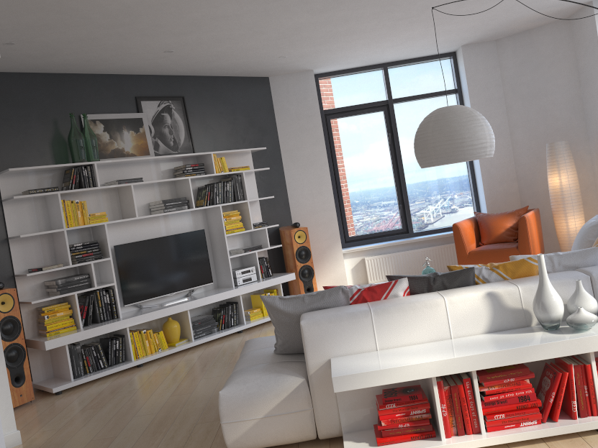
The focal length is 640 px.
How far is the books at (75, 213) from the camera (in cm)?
613.5
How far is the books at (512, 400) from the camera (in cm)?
332.9
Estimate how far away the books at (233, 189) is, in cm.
754.4
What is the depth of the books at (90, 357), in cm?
602.7
